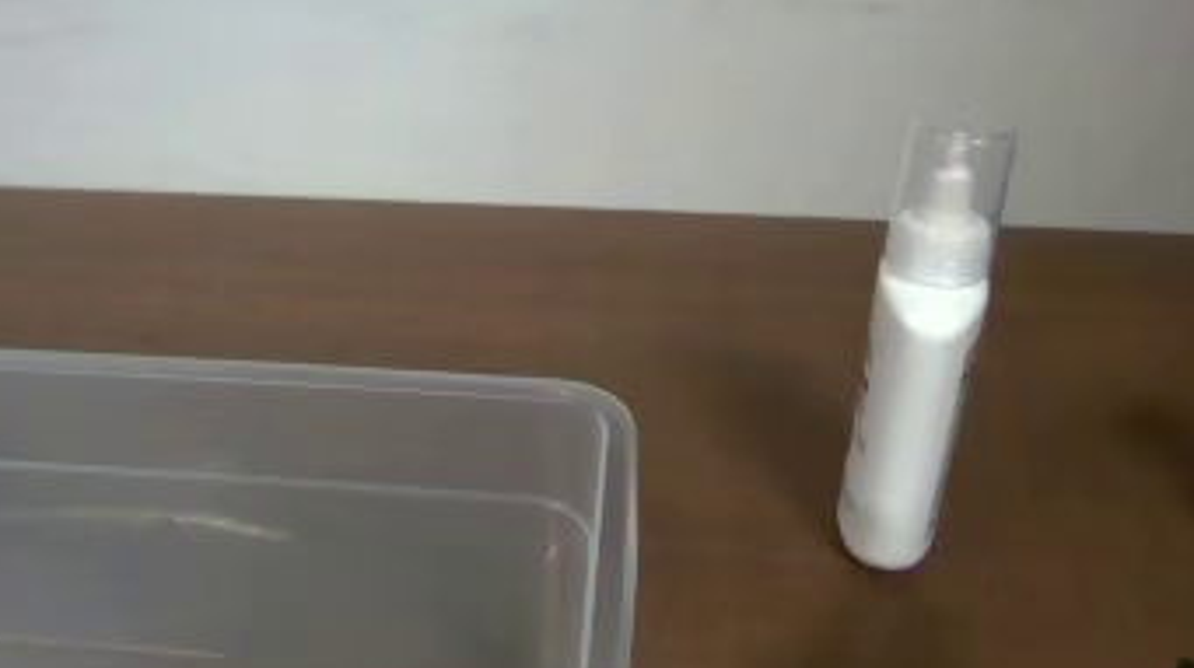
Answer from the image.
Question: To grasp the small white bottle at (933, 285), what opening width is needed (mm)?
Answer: around 29mm

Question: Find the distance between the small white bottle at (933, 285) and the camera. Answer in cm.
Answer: around 31.9cm

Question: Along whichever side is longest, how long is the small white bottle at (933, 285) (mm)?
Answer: around 137mm

